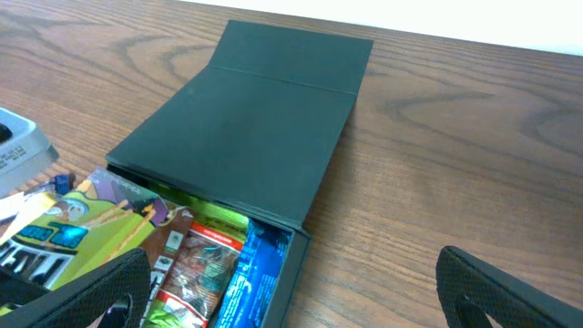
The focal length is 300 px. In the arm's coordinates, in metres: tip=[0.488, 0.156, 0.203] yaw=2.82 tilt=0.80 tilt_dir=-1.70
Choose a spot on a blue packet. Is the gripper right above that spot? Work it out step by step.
Blue packet: pixel (251, 285)
Where the gripper would land: (331, 270)
Error right in the image: about -0.067 m
Error up in the image: about -0.013 m
Image right, in the arm's axes = (cos(yaw), sin(yaw)) = (cos(2.82), sin(2.82)) = (-0.949, 0.316)
Image up, in the arm's axes = (-sin(yaw), cos(yaw)) = (-0.316, -0.949)
Move = error right * image right + error up * image up = -0.067 * (-0.949, 0.316) + (-0.013) * (-0.316, -0.949) = (0.068, -0.009) m
Goal = tip + move = (0.488, 0.156) + (0.068, -0.009) = (0.556, 0.147) m
Distance to move = sqrt(0.068^2 + (-0.009)^2) = 0.069 m
Lined up (within 0.02 m)? 0.069 >= 0.02, so no
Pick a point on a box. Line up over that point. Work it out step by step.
Box: pixel (235, 142)
Where the gripper would land: (331, 270)
Error right in the image: about -0.084 m
Error up in the image: about 0.117 m
Image right, in the arm's axes = (cos(yaw), sin(yaw)) = (cos(2.82), sin(2.82)) = (-0.949, 0.316)
Image up, in the arm's axes = (-sin(yaw), cos(yaw)) = (-0.316, -0.949)
Move = error right * image right + error up * image up = -0.084 * (-0.949, 0.316) + 0.117 * (-0.316, -0.949) = (0.043, -0.138) m
Goal = tip + move = (0.488, 0.156) + (0.043, -0.138) = (0.531, 0.018) m
Distance to move = sqrt(0.043^2 + (-0.138)^2) = 0.145 m
Lined up before the move (within 0.02 m)? 0.145 >= 0.02, so no
